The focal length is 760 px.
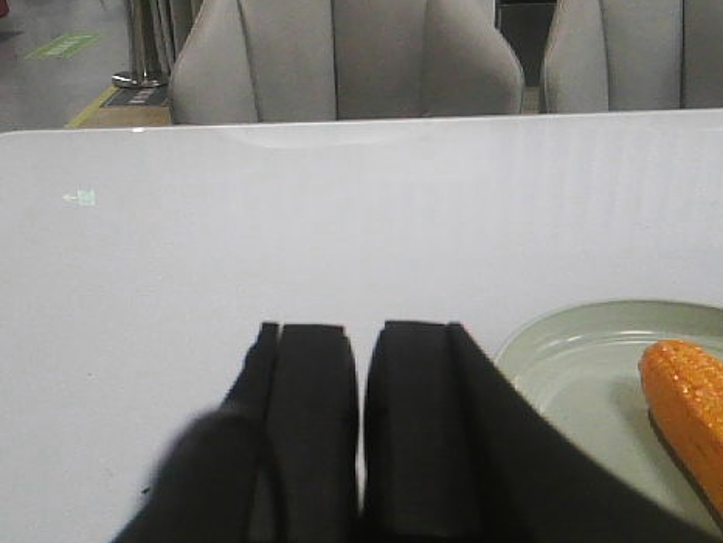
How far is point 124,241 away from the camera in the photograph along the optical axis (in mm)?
598

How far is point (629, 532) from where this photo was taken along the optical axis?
68 millimetres

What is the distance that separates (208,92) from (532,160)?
465 millimetres

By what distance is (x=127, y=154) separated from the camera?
2.479ft

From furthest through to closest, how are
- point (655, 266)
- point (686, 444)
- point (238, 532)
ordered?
point (655, 266) → point (686, 444) → point (238, 532)

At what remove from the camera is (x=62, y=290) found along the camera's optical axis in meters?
0.53

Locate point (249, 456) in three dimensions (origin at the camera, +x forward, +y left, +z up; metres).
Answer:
(0.082, 0.012, -0.019)

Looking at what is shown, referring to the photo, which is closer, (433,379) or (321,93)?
(433,379)

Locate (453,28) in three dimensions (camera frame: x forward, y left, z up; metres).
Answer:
(1.043, -0.130, 0.341)

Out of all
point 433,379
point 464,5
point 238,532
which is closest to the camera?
point 238,532

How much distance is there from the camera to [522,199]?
65.4 centimetres

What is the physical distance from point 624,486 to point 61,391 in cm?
40.8

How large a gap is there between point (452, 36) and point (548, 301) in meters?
0.64

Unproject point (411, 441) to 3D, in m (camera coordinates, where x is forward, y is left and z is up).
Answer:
(0.090, -0.006, -0.019)

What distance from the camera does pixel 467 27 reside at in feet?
3.40

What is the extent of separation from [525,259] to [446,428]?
477 millimetres

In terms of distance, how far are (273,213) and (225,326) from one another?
17.5 cm

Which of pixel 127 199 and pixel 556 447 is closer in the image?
pixel 556 447

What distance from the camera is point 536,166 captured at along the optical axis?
720mm

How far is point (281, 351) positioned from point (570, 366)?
1.111 feet

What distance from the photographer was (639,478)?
0.35 meters

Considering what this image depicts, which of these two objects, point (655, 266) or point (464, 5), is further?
point (464, 5)

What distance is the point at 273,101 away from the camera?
3.545 ft
